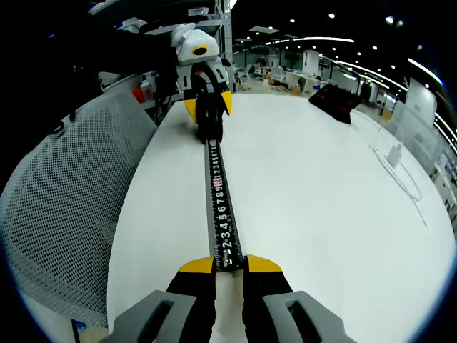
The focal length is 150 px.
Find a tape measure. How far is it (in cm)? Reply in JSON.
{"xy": [223, 231], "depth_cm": 14.1}
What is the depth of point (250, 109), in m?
0.401
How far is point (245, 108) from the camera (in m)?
0.409
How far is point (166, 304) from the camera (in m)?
0.045
